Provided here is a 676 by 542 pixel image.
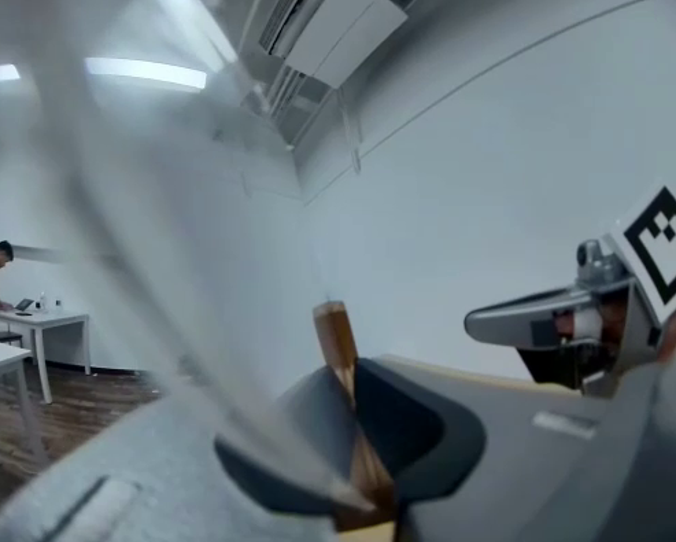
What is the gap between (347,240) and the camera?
1512 mm

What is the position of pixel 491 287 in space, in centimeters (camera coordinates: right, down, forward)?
(60.3, 7.1, 71.1)

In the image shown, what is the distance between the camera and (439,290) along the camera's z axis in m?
0.906

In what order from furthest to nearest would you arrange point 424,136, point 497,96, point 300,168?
1. point 300,168
2. point 424,136
3. point 497,96

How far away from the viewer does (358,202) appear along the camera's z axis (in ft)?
4.668

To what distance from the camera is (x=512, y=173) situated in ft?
2.045

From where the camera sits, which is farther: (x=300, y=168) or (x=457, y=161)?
(x=300, y=168)

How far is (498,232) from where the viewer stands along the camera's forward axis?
690mm

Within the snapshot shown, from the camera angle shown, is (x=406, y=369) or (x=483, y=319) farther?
(x=406, y=369)

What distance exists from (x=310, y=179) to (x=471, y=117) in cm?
162.8

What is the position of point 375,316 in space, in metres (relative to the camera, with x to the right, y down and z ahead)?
(0.226, 0.278, 1.247)

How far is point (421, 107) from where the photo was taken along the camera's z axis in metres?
0.956

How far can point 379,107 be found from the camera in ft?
4.136

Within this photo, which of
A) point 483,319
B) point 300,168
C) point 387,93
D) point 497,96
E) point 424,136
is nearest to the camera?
point 483,319

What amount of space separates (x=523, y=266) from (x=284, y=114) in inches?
96.96

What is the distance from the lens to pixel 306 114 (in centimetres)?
198.8

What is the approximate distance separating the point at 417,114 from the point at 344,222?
88.7cm

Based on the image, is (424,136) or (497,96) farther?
(424,136)

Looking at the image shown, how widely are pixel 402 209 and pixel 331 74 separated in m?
1.251

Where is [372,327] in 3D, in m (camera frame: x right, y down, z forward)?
(0.212, 0.350, 1.261)

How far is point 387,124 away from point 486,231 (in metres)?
0.986

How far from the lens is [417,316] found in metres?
0.999

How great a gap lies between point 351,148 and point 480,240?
117.6cm
